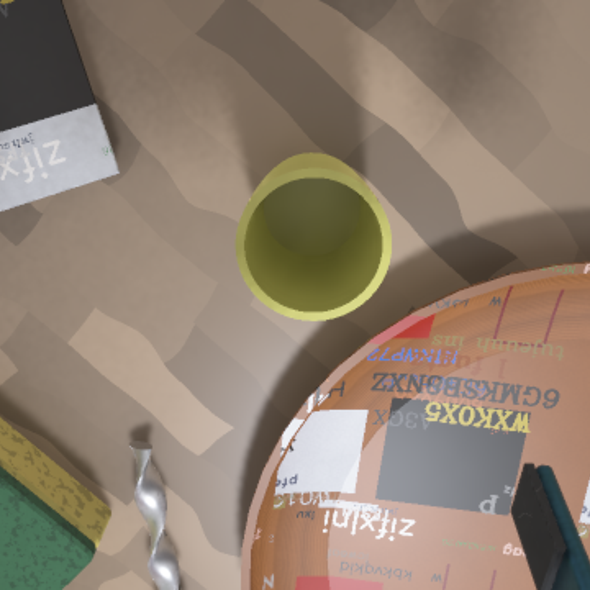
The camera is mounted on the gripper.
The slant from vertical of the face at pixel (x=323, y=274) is 3 degrees.
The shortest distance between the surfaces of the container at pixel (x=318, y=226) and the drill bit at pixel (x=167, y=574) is 70mm.
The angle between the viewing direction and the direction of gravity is 16 degrees.
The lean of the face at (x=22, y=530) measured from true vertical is 90 degrees.
